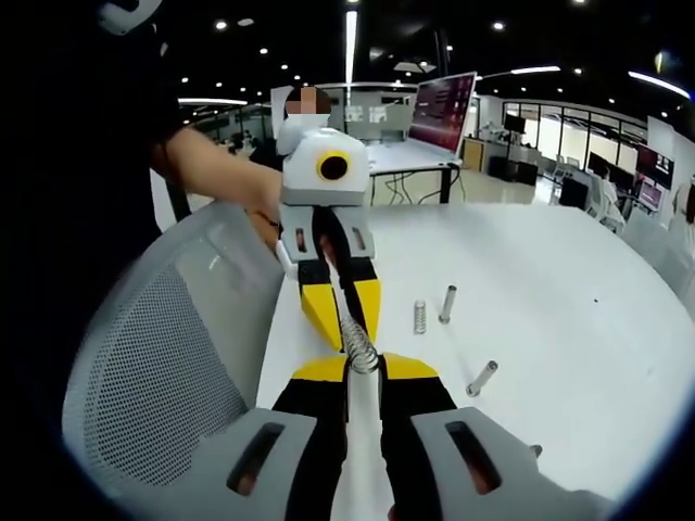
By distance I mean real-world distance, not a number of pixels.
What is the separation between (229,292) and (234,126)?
614.3 centimetres

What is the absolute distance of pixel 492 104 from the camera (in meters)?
4.252

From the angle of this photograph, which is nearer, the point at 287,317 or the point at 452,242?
the point at 287,317

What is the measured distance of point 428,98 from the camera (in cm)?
58.9

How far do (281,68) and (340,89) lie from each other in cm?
156.2

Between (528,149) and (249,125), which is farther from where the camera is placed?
(249,125)

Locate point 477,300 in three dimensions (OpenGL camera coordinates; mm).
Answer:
(187, -68, -318)

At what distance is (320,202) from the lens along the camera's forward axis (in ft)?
0.664

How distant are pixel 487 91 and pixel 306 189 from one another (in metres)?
6.690

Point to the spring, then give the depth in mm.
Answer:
(362, 346), 123 mm

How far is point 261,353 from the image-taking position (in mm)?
280

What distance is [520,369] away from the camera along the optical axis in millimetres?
204

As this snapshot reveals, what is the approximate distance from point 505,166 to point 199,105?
7.390 meters

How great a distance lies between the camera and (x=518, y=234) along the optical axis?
489mm

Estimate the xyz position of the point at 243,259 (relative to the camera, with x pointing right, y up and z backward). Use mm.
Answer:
(-175, -6, -329)

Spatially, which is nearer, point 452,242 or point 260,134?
point 452,242

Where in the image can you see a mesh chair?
(163, 357)

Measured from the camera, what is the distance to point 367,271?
0.602 ft

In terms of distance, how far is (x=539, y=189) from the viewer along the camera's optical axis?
363.4cm
